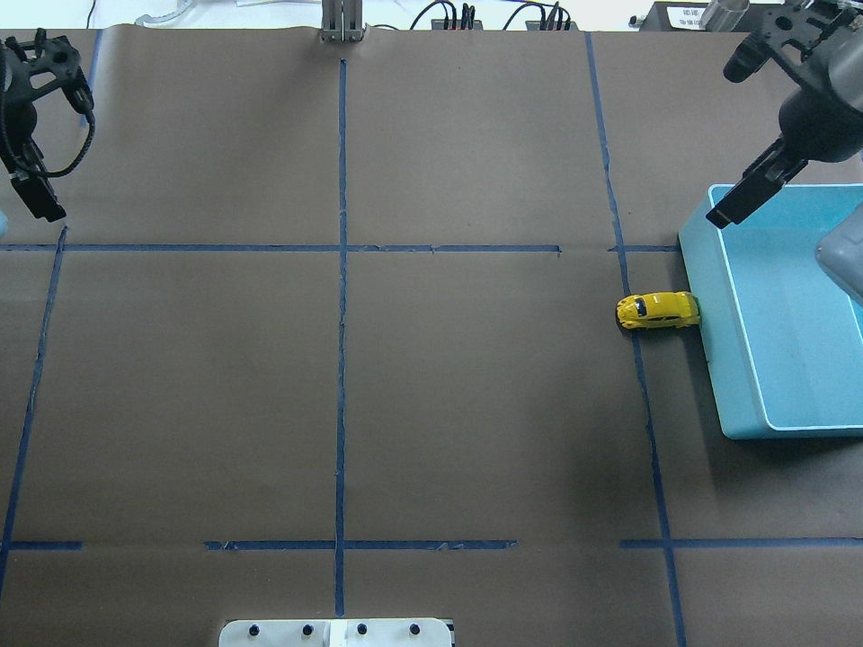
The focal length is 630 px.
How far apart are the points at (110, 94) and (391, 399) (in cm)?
64.8
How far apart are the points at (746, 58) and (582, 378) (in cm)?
42.7
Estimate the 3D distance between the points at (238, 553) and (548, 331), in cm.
49.4
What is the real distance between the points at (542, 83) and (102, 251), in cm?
72.5
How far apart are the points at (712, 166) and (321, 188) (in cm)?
59.0
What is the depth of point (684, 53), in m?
1.027
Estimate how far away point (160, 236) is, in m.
0.902
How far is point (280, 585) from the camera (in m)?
0.740
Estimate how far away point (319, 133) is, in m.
0.969
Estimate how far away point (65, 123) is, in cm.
97.0
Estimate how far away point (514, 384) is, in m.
0.828
